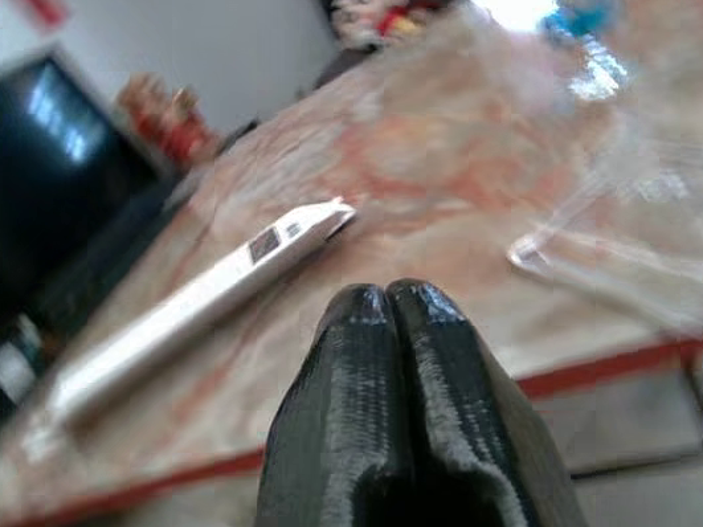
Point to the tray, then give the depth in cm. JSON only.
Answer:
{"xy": [633, 228], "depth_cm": 26.6}

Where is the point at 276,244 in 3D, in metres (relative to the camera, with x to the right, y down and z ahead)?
(-0.058, -0.015, 0.418)

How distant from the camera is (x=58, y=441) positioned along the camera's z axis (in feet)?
1.482

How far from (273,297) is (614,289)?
10.26 inches

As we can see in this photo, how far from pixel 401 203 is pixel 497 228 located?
117mm

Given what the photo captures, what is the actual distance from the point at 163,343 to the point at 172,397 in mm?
43

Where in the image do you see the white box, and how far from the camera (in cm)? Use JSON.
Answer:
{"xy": [197, 294], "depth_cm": 42.5}

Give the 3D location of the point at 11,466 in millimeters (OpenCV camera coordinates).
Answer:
(-299, 179, 471)

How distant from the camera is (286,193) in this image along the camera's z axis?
2.077 feet

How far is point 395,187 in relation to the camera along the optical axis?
46.6 centimetres

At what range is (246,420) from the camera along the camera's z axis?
1.057ft

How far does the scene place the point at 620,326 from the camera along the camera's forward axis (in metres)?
0.227

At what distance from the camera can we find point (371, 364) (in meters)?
0.067

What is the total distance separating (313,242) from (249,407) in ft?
0.474

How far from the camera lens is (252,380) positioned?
35.4cm

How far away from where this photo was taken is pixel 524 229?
315mm

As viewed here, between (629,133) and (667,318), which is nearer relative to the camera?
(667,318)

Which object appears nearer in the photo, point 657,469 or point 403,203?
point 403,203

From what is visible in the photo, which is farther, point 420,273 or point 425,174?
point 425,174
